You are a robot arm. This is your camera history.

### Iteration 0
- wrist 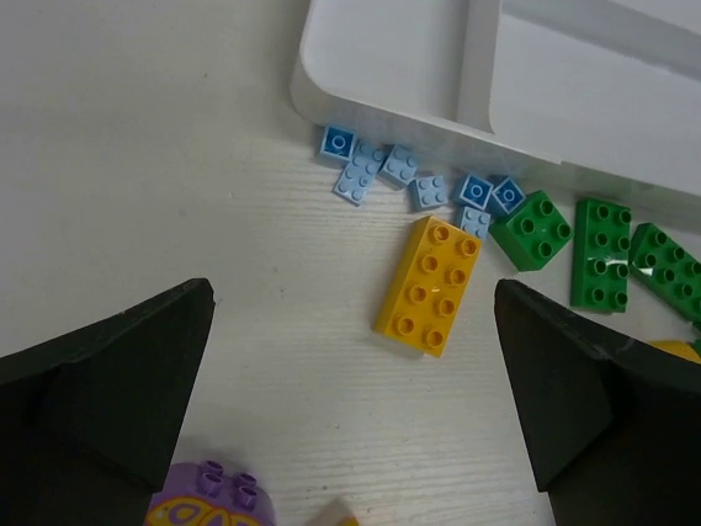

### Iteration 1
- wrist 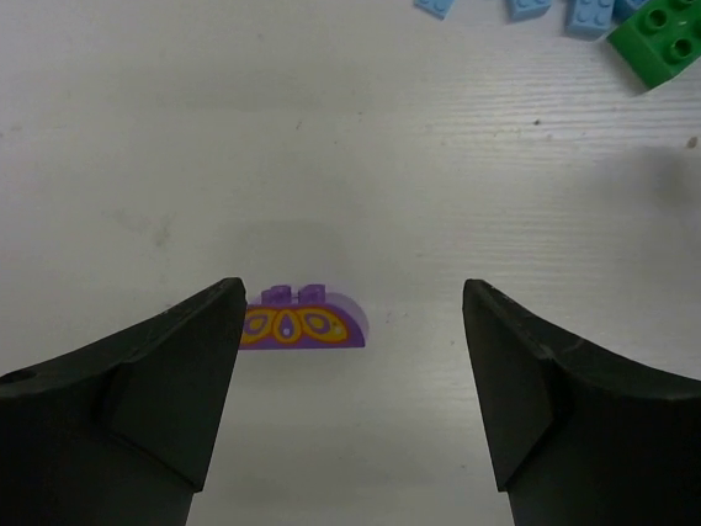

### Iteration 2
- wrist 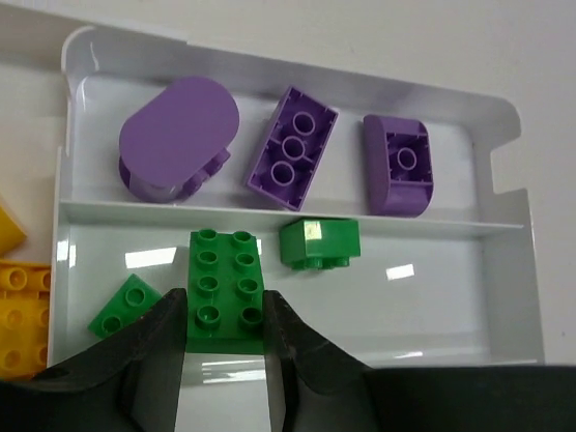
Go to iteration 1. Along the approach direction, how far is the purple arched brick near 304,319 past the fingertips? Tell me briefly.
1.6 cm from the fingertips.
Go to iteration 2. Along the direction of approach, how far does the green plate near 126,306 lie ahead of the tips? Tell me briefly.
1.6 cm in the pointing direction.
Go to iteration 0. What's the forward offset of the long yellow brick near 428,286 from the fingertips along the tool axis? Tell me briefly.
Looks like 4.9 cm.
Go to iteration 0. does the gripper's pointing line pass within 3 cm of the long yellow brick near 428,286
Nope
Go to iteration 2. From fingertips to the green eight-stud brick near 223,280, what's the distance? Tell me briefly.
Something like 1.4 cm.
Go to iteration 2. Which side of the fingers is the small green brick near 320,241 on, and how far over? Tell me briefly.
Maybe 4.2 cm right.
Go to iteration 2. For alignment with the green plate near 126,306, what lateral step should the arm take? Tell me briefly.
4.9 cm left to line up with the green plate near 126,306.
